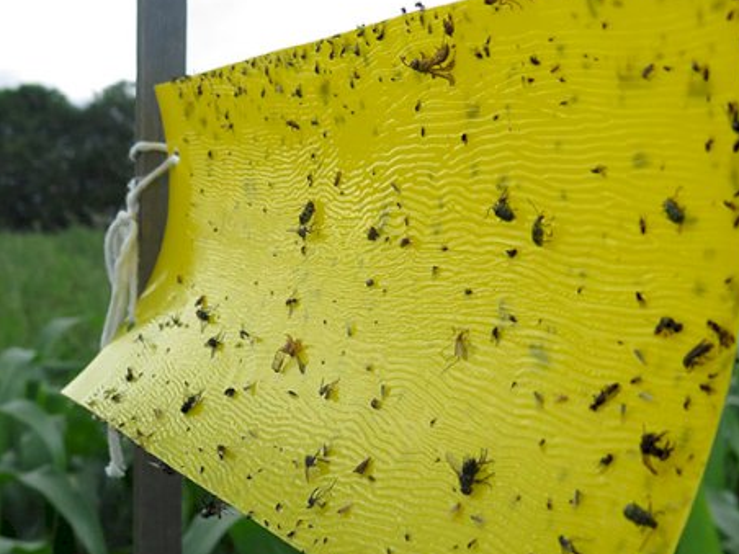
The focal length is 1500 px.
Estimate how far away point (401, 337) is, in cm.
42.1
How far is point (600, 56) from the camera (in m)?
0.375
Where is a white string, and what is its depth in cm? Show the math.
Location: (128, 267)
Edges: (108, 473), (141, 142)
Size in the image = sqrt((141 - 108)^2 + (473 - 142)^2) = 333 px
True size: about 12.9 cm
Distance from the camera = focal length * true size / size in the image = 1500 * 12.9 / 333 = 58.1 cm
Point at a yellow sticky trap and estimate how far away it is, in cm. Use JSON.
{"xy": [466, 299], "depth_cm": 40.3}
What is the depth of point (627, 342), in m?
0.368
